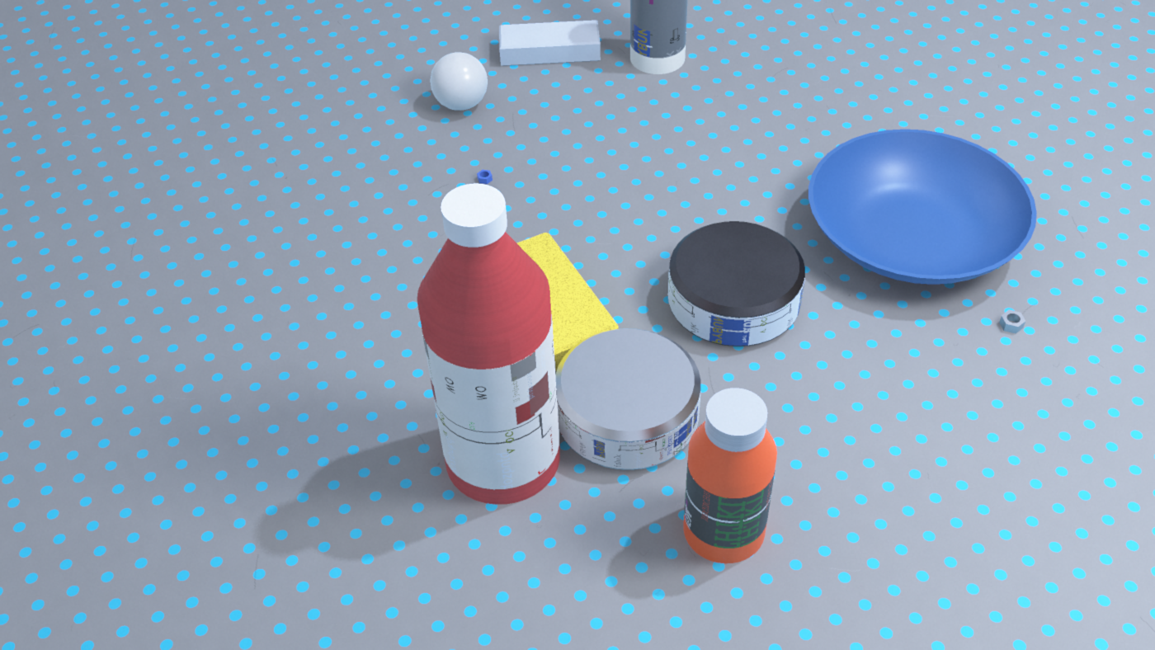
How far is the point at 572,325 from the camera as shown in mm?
765

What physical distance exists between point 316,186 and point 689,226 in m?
0.268

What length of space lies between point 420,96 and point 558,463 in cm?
36.8

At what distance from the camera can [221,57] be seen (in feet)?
3.304

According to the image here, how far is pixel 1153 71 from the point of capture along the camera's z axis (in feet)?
3.157

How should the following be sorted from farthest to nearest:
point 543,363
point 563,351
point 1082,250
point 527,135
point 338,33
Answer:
point 338,33 > point 527,135 > point 1082,250 > point 563,351 > point 543,363

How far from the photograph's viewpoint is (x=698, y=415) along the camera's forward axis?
731 millimetres

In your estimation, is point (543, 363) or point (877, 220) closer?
point (543, 363)

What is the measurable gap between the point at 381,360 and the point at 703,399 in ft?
0.661

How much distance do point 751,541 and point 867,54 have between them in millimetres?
478

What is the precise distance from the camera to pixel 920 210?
2.812 ft

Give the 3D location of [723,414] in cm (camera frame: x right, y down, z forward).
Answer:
(7.2, 4.4, 61.6)

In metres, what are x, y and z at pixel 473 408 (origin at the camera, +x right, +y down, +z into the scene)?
(-0.054, 0.043, 0.645)

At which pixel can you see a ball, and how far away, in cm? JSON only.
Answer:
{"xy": [459, 81], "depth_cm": 92.0}

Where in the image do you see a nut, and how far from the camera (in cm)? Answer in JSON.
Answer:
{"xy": [1013, 317], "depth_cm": 79.0}

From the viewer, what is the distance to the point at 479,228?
0.577m

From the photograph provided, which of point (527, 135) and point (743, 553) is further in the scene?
point (527, 135)

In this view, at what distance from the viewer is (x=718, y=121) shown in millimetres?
935

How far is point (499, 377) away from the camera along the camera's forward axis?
0.627m
